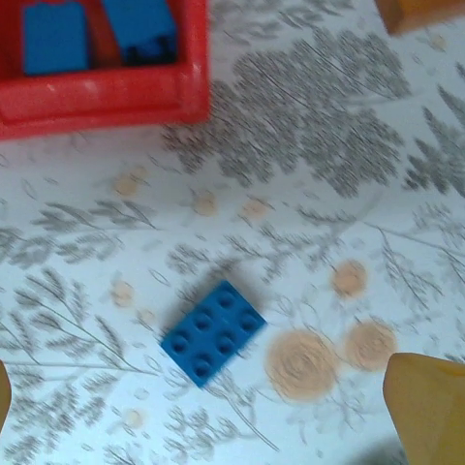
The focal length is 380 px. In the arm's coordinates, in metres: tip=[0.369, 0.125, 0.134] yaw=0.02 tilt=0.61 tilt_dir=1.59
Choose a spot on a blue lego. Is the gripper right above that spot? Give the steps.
Blue lego: pixel (214, 330)
Going straight down, the gripper lands at: (195, 337)
Offset right in the picture ~ 0.009 m
Offset up in the picture ~ 0.003 m
Picture right, in the arm's axes = (cos(yaw), sin(yaw)) = (cos(0.02), sin(0.02)) = (1.000, 0.020)
Picture up, in the arm's axes = (-sin(yaw), cos(yaw)) = (-0.020, 1.000)
Move = offset right * picture right + offset up * picture up = 0.009 * (1.000, 0.020) + 0.003 * (-0.020, 1.000) = (0.009, 0.003) m
Target = tip + move = (0.369, 0.125) + (0.009, 0.003) = (0.378, 0.128) m
Length of the move = sqrt(0.009**2 + 0.003**2) = 0.009 m
Lined up (within 0.02 m)? 0.009 < 0.02, so yes
